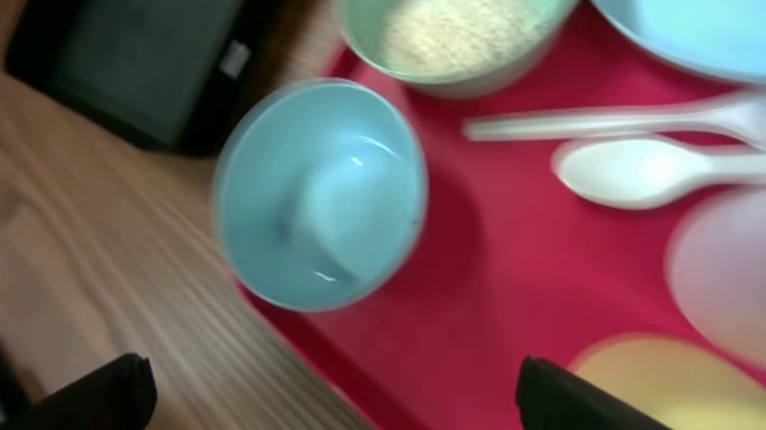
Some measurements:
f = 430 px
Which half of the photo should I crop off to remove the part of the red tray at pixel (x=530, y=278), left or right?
right
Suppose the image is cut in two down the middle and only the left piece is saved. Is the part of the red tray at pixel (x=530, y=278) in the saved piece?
no
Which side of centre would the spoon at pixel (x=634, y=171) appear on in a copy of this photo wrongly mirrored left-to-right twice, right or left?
right
